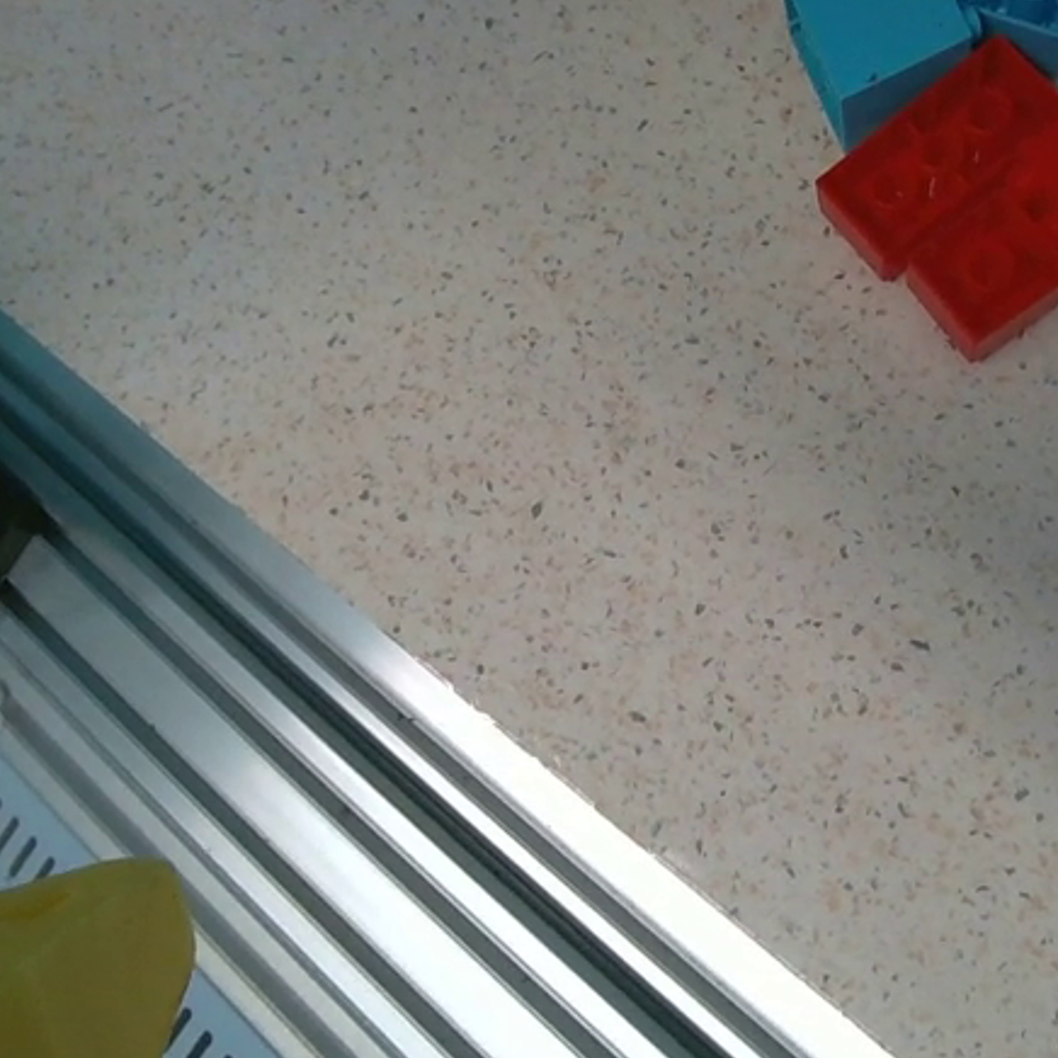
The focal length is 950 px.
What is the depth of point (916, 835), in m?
0.265
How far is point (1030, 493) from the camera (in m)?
0.268
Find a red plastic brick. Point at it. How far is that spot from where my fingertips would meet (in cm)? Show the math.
Where the fingertips would meet: pixel (646, 906), depth ≈ 9.3 cm
Red plastic brick: pixel (959, 132), depth ≈ 26.3 cm
Forward = object depth - fingertip depth = 26.3 - 9.3 = 17.0 cm
Right of the fingertips ≈ 9.0 cm
Down from the fingertips ≈ -15.2 cm
Distance = √(forward² + right² + down²) = √(17.0² + 9.0² + (-15.2)²) = 24.5 cm
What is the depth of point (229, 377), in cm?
34.3
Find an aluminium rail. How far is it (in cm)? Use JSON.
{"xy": [438, 942], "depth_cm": 29.7}
